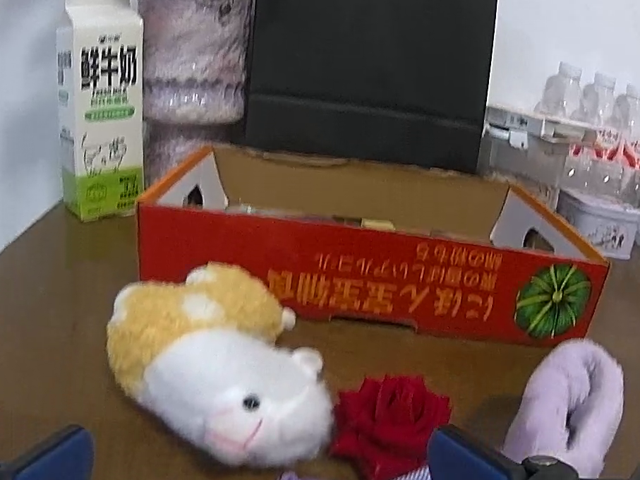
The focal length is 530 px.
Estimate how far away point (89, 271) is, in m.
0.40
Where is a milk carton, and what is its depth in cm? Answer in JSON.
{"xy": [101, 37], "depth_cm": 43.5}
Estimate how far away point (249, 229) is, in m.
0.32
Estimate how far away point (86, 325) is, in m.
0.33
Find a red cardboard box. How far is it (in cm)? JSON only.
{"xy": [434, 251], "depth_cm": 31.6}
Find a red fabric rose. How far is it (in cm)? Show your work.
Position in the image: (387, 420)
Opposite edges: (355, 463), (421, 376)
Span in pixels = sqrt((421 - 355)^2 + (463 - 376)^2) = 109 px
Real span ≈ 4.9 cm
Distance = focal length * real span / span in pixels = 530 * 4.9 / 109 = 23.8 cm
